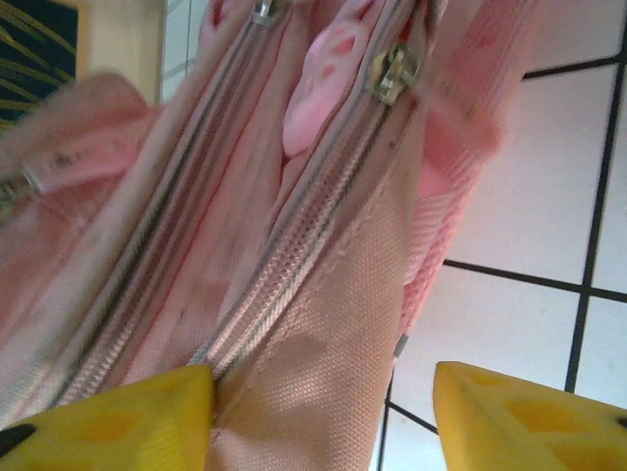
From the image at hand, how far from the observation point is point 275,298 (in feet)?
0.297

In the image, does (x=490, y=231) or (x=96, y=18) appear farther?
(x=96, y=18)

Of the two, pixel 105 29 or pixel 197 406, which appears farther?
pixel 105 29

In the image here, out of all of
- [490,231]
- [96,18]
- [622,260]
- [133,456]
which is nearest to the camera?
[133,456]

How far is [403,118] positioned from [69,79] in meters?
0.677

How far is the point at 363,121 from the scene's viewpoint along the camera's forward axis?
0.096 m

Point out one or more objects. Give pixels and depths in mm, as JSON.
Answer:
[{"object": "pink fabric", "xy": [333, 314], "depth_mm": 94}]

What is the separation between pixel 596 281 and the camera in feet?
0.551

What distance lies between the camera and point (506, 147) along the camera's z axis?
199 millimetres

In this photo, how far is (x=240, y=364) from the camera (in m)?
0.090

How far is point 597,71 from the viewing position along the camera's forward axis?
16.9cm

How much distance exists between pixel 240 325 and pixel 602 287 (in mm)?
161

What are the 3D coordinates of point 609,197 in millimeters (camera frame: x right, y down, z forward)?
(127, -18, 164)

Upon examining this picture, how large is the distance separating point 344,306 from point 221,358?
1.24 inches

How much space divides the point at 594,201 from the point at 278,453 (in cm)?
16.7

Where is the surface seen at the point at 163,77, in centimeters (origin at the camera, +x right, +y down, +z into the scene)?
(-23.7, -25.6, 60.7)

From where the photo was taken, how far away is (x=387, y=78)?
9.8 cm

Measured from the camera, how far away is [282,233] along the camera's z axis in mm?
92
